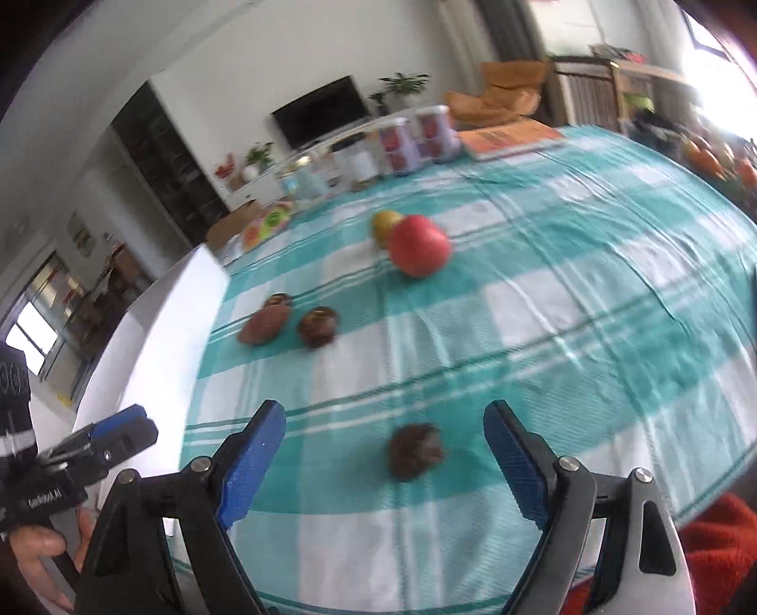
1. Would a gripper starting at the left edge of the image have less or more risk of hitting the orange book than one at the right edge?
[A] more
[B] less
[B] less
2. Looking at a see-through print of this image from the printed side, is the orange book to the left or right of the yellow-green fruit @ x=382, y=221?
[A] left
[B] right
[B] right
